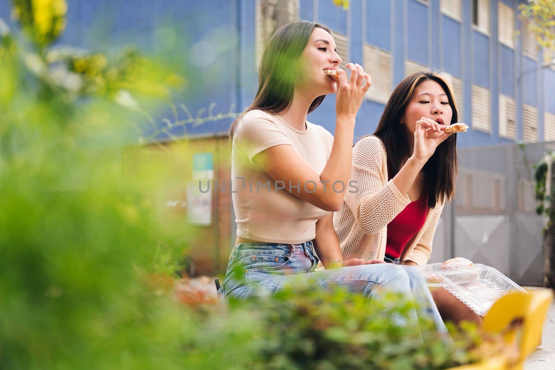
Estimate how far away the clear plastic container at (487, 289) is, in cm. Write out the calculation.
Endpoints: (440, 270), (524, 290)
Physical span ≈ 30.6 cm
Span in pixels = sqrt((524 - 440)^2 + (290 - 270)^2) = 86 px
Focal length ≈ 570 px
Depth = focal length * physical span / span in pixels = 570 * 30.6 / 86 = 202.8 cm
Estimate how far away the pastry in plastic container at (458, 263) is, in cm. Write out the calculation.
Endpoints: (440, 266), (472, 262)
Physical span ≈ 13.1 cm
Span in pixels = sqrt((472 - 440)^2 + (266 - 262)^2) = 32 px
Depth = focal length * physical span / span in pixels = 570 * 13.1 / 32 = 233.3 cm
